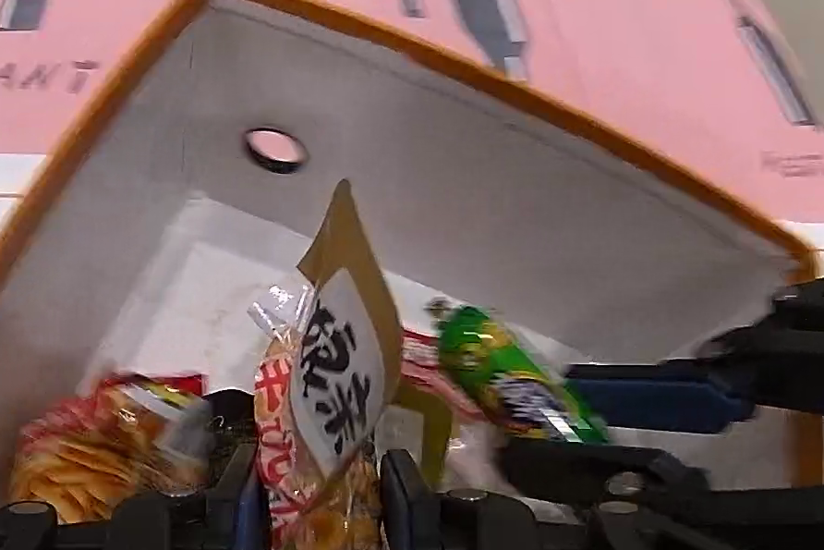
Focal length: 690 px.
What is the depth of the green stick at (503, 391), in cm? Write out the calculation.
Real span ≈ 2.0 cm
Edges: (483, 414), (534, 359)
Apparent span = √((534 - 483)² + (414 - 359)²) = 75 px
Distance from the camera = focal length · real span / apparent span = 690 · 2.0 / 75 = 18.4 cm
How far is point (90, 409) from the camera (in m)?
0.162
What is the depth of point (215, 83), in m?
0.214
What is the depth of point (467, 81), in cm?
18.9
